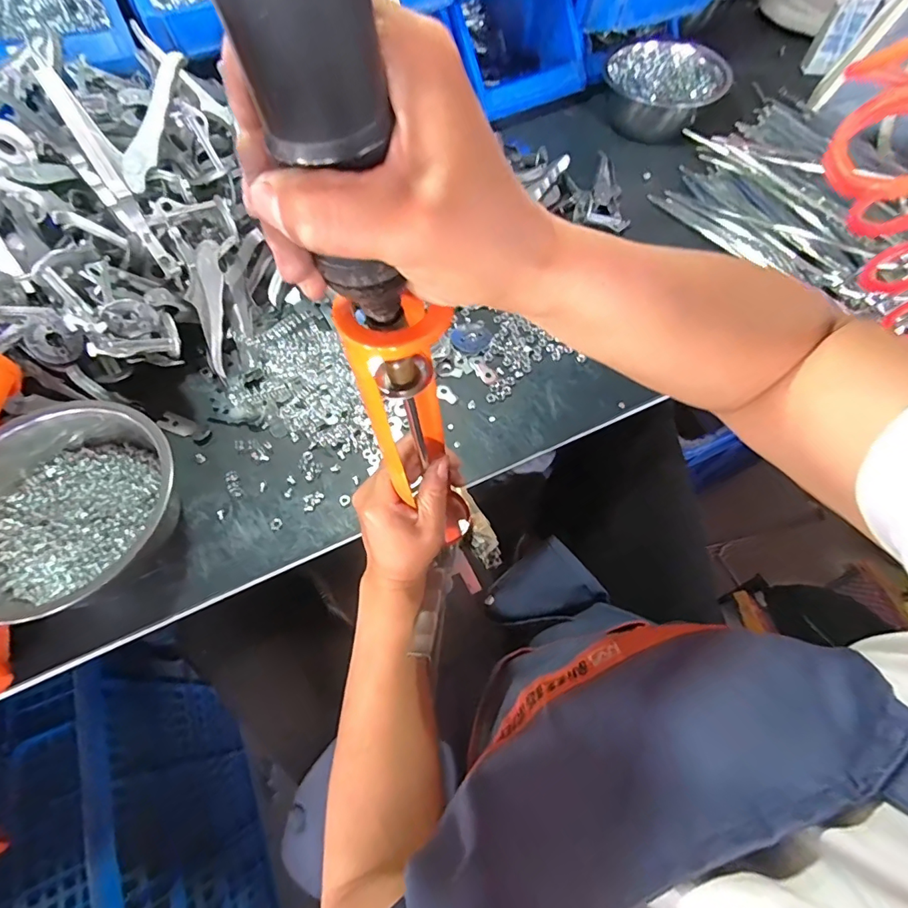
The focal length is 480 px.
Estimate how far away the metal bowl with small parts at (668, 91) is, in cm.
74.5
